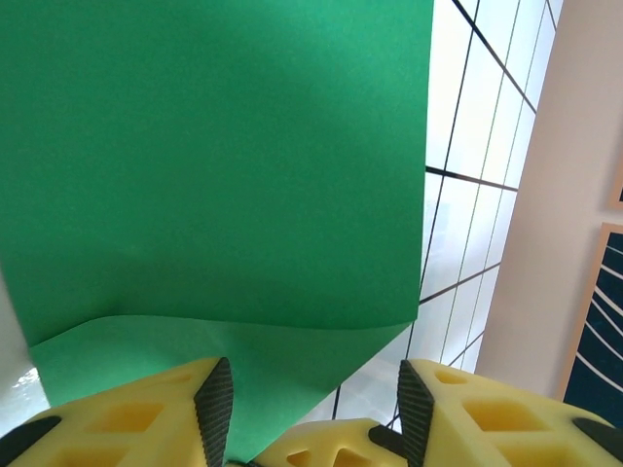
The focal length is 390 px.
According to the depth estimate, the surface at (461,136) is 29.0 cm from the camera.
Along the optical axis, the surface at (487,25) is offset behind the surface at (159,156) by 17.5 cm.
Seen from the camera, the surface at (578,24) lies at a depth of 50.2 cm.
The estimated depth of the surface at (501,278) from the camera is 56.3 cm.
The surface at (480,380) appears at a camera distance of 7.7 cm.
